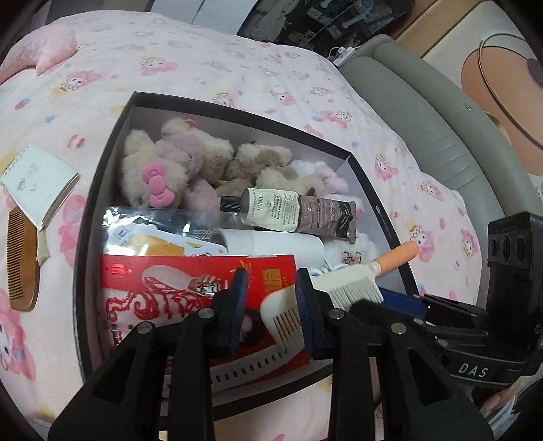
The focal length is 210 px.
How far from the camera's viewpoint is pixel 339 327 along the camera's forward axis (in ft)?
0.22

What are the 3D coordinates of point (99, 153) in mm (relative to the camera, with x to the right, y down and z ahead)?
(-198, -79, 172)

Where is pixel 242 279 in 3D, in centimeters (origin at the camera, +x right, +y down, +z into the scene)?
(-1.4, 3.0, 10.5)

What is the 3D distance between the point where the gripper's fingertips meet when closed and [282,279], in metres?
0.02

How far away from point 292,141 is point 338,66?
1.19 metres

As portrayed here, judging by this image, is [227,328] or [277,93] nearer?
[227,328]

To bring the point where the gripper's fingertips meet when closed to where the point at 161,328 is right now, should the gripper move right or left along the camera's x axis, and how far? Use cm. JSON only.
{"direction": "left", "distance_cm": 4.5}

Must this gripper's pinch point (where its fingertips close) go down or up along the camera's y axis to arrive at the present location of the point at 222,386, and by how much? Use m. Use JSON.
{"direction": "down", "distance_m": 0.054}

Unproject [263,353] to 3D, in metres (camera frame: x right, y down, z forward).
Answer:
(-0.004, 0.078, 0.105)

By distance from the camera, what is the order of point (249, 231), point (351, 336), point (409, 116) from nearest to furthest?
1. point (351, 336)
2. point (249, 231)
3. point (409, 116)

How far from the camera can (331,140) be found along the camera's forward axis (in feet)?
1.31

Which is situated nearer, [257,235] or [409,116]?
[257,235]

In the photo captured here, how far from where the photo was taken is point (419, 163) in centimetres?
62.5

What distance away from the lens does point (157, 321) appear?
0.304 feet

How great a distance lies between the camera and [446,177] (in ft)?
1.80

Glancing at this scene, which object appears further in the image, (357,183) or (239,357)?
(357,183)

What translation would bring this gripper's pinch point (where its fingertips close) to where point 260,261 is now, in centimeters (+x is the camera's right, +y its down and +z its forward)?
(-0.6, -0.8, 0.9)

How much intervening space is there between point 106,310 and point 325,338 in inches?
4.36

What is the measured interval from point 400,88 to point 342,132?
719 mm

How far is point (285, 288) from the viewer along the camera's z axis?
13.7cm

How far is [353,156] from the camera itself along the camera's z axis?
281 millimetres

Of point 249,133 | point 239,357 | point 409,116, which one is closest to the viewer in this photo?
point 239,357

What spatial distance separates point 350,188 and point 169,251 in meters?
0.26

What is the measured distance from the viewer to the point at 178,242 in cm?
11.6

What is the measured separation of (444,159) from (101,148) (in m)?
0.95

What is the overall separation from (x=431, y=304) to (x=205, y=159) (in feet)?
0.77

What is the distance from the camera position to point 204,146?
169mm
